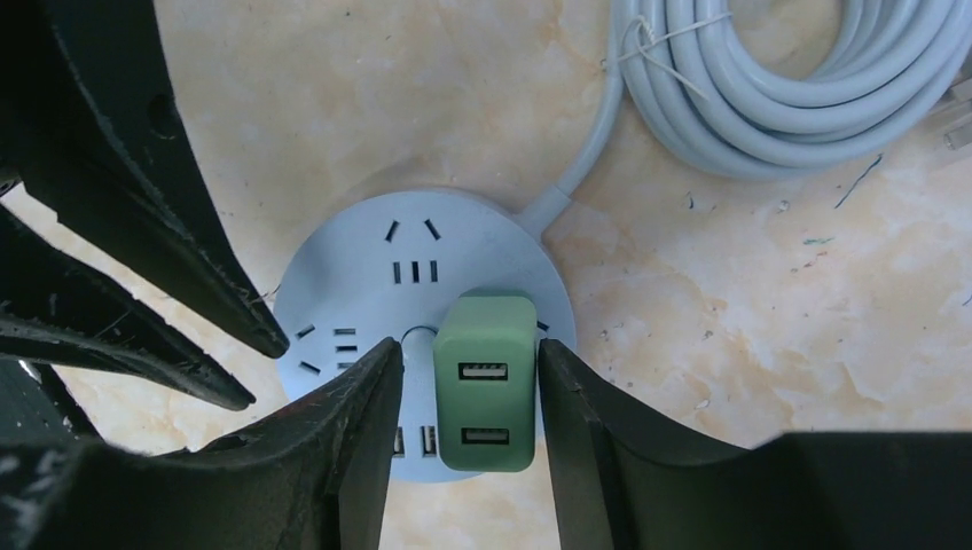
> Can you tell me the distance from the gripper's fingers to the round pale-blue plastic socket?
A: 0.22 m
B: 0.11 m
C: 0.05 m
D: 0.03 m
C
> Can you tell me the distance from the gripper's fingers to the green rectangular USB charger plug? No need to be exact.
0.02 m.
